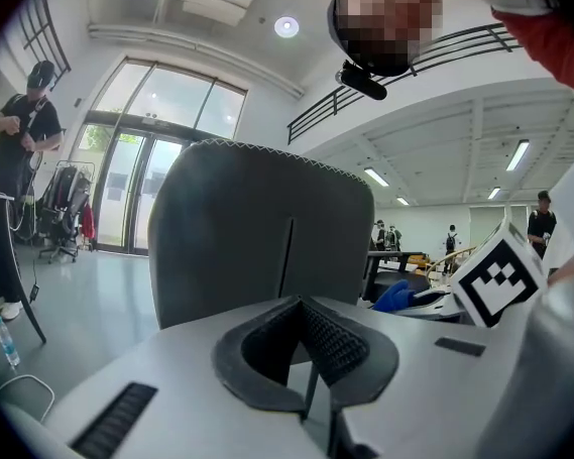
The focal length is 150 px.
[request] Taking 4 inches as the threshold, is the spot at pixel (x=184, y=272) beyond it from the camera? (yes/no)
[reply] yes
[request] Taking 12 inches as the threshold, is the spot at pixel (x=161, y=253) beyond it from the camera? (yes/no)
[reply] no
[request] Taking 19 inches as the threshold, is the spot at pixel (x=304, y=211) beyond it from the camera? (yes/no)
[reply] no
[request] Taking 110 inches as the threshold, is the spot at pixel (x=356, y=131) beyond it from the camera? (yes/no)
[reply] no
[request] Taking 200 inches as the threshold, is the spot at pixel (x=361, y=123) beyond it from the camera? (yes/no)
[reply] no
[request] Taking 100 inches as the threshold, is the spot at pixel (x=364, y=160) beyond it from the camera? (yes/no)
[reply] yes
